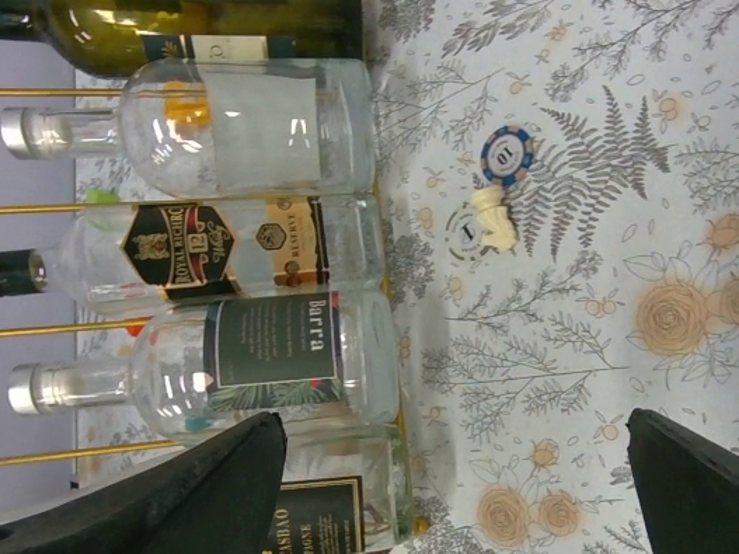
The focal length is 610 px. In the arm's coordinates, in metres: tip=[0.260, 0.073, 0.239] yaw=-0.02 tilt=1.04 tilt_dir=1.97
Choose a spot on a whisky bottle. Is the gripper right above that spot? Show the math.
Whisky bottle: at (149, 255)
Spot straight below the gripper: (696, 386)
Error right in the image ≈ -0.293 m
Error up in the image ≈ 0.083 m
Image right, in the arm's axes = (cos(yaw), sin(yaw)) = (cos(-0.02), sin(-0.02)) = (1.000, -0.020)
Image up, in the arm's axes = (-sin(yaw), cos(yaw)) = (0.020, 1.000)
Move = error right * image right + error up * image up = -0.293 * (1.000, -0.020) + 0.083 * (0.020, 1.000) = (-0.291, 0.089) m
New position = tip + move = (0.260, 0.073) + (-0.291, 0.089) = (-0.031, 0.162) m
Length of the move = sqrt((-0.291)^2 + 0.089^2) = 0.304 m
Lined up (within 0.02 m)? 0.304 >= 0.02, so no
